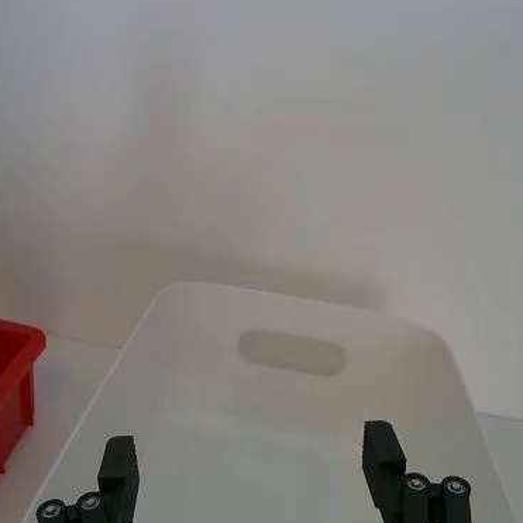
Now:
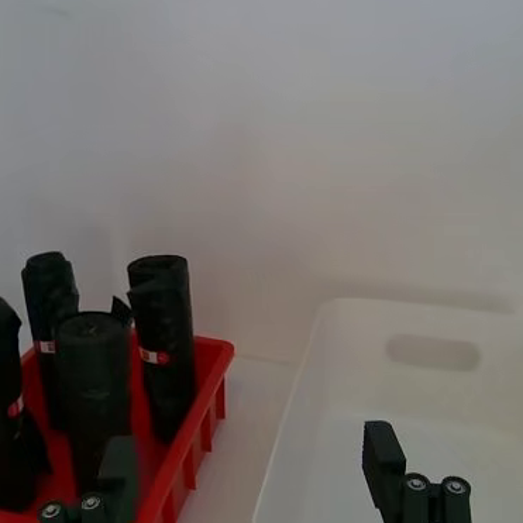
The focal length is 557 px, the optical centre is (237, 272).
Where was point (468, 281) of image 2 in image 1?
[341, 266]
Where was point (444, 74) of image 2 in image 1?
[327, 5]
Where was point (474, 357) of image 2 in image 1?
[339, 359]
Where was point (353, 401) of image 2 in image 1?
[195, 407]
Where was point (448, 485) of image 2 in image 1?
on the gripper
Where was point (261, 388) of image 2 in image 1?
[90, 383]
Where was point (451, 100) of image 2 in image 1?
[334, 42]
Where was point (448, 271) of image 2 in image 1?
[319, 253]
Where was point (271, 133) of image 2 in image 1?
[110, 62]
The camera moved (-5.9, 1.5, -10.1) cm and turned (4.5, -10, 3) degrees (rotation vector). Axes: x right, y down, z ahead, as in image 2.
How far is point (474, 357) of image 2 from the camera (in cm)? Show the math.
In image 1: (339, 359)
Lens distortion: small
Corrected for the turn = (339, 359) rotated by (-4.5, 10, -3) degrees = (452, 402)
Shift in y = 402 − 357 = 45 px
Pixels from centre = 402 − 272 = 130 px
Depth = (focal length × move down − pixels from centre × move ahead) ÷ shift = (557 × 1.5 − 130 × (-10.1)) ÷ 45 = (835.5 − (-1313)) ÷ 45 = 2148.5 ÷ 45 = 47.7 cm
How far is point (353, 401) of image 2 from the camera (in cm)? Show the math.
In image 1: (195, 407)
Lens distortion: small
Corrected for the turn = (195, 407) rotated by (-4.5, 10, -3) degrees = (301, 454)
Shift in y = 454 − 401 = 53 px
Pixels from centre = 454 − 272 = 182 px
Depth = (focal length × move down − pixels from centre × move ahead) ÷ shift = (557 × 1.5 − 182 × (-10.1)) ÷ 53 = (835.5 − (-1838.2)) ÷ 53 = 2673.7 ÷ 53 = 50.4 cm
